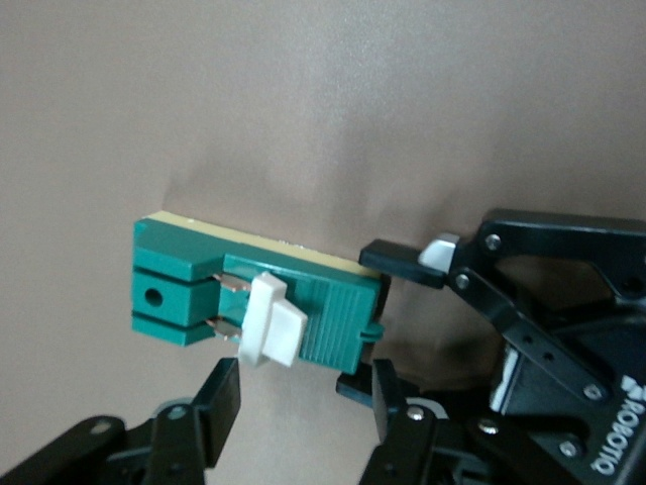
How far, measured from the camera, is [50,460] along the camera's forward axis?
0.315 ft

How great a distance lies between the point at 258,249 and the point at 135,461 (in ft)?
0.314

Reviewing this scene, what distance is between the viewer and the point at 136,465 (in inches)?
4.04

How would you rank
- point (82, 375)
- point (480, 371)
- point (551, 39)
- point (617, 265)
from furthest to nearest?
point (82, 375), point (480, 371), point (551, 39), point (617, 265)

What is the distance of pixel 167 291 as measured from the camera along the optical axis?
161mm

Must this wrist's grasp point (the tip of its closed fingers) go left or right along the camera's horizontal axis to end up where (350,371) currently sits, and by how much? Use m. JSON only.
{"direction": "right", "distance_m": 0.022}

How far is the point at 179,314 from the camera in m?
0.163

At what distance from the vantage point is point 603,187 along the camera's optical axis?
0.157 meters

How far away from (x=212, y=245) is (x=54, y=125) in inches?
4.55

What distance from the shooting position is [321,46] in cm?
16.6

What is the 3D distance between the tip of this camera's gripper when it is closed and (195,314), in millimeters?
54

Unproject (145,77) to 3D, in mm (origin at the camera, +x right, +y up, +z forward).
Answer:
(-86, 80, 186)

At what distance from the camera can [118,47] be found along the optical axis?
185 millimetres

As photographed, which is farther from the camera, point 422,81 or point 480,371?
point 480,371

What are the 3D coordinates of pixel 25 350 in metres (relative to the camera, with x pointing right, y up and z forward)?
(-0.195, -0.069, 0.251)

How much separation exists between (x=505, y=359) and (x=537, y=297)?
0.130ft

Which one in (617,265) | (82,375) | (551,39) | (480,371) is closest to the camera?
(617,265)

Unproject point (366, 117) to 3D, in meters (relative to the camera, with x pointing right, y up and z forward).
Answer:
(0.018, 0.055, 0.169)

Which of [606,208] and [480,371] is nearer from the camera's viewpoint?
[606,208]

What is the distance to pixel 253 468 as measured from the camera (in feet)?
0.775

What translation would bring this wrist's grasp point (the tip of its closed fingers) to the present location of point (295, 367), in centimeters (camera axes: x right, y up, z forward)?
(-0.6, -0.7, 4.7)

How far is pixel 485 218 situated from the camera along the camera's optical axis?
14.5 cm

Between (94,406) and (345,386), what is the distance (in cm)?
17.8

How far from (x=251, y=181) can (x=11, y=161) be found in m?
0.143

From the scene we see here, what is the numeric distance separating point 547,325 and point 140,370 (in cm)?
21.9

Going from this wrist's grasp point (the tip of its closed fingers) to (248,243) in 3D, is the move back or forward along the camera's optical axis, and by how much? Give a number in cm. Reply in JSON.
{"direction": "forward", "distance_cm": 1.9}

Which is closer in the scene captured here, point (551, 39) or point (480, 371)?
point (551, 39)
